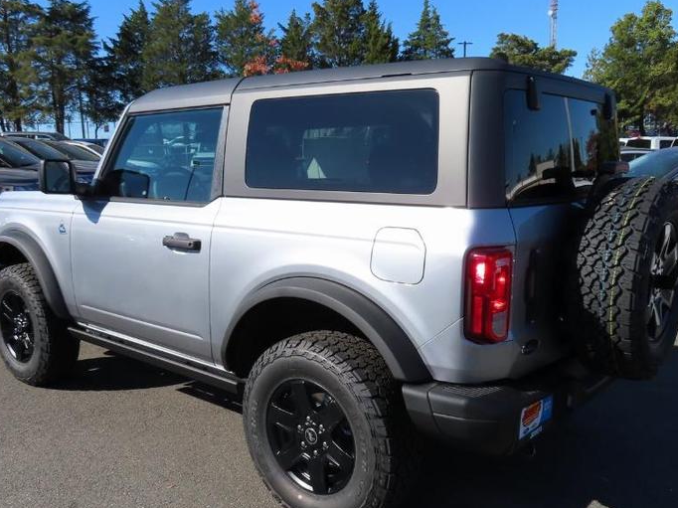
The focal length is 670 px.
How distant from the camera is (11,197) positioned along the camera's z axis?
453 centimetres

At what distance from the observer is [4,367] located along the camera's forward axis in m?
4.82

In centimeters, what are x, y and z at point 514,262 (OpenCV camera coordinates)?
(64, 3, 246)

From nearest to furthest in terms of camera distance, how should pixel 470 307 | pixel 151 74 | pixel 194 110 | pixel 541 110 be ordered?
pixel 470 307, pixel 541 110, pixel 194 110, pixel 151 74

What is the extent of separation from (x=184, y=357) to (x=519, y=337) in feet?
5.90

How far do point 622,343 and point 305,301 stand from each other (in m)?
1.26

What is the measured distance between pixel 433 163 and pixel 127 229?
1825 mm

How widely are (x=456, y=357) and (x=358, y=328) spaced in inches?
16.8

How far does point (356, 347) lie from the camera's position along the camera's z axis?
2.70 metres

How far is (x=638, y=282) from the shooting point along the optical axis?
2.49 meters

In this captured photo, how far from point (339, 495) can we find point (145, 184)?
1990 millimetres

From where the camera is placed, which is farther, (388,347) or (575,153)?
(575,153)

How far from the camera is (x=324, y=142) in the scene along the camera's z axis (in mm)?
2965

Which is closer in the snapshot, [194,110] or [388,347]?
[388,347]

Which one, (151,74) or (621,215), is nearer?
(621,215)

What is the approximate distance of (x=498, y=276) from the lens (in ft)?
7.93

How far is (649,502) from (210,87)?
9.65 feet

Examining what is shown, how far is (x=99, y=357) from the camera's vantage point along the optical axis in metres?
5.11

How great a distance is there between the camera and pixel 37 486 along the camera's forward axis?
313 centimetres

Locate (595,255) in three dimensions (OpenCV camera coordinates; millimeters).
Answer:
(975, 9, 2557)

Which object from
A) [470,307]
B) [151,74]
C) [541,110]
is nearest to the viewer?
[470,307]

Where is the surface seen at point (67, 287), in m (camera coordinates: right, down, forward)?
(-1.67, 0.21, 4.03)

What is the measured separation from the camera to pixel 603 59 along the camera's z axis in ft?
141
